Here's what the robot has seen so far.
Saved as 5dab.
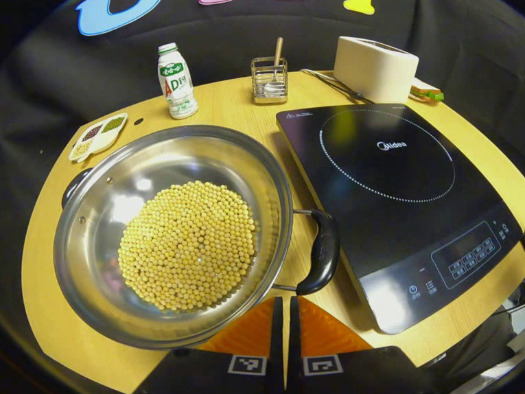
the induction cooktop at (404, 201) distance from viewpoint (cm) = 19.0
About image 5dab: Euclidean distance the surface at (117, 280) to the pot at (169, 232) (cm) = 9.5
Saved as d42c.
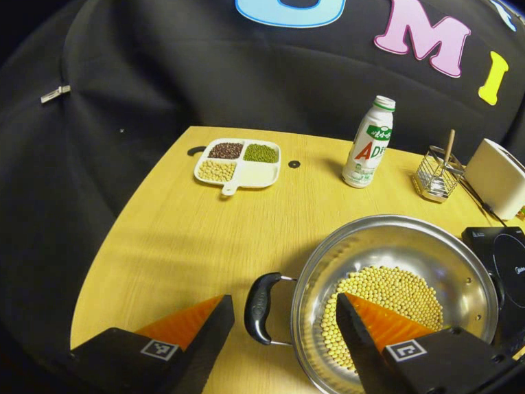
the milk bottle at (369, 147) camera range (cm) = 34.4
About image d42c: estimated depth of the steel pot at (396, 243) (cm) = 26.0
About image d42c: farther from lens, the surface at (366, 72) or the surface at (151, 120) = surface at (151, 120)
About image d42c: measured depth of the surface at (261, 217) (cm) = 34.0
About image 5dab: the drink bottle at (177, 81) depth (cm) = 36.1
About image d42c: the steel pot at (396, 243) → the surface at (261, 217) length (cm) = 20.7
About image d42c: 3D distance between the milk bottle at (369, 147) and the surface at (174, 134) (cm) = 54.3
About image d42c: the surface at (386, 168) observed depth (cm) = 47.7
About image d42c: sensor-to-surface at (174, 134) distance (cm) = 61.0
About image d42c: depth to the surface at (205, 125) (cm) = 59.6
